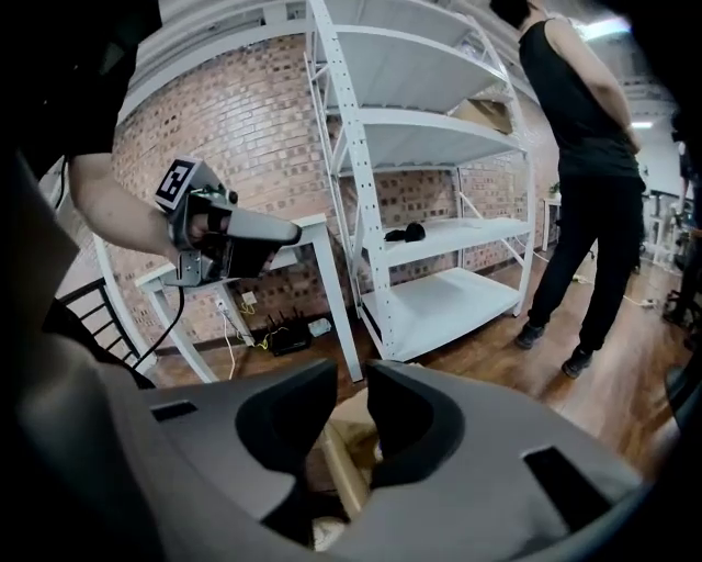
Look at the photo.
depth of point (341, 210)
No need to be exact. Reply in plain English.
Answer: The camera is 0.95 m from point (341, 210).
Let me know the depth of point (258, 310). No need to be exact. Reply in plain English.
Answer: Maybe 1.11 m.
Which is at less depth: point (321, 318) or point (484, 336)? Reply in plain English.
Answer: Should be point (484, 336).
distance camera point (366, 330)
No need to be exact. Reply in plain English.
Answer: Point (366, 330) sits about 1.09 m away.
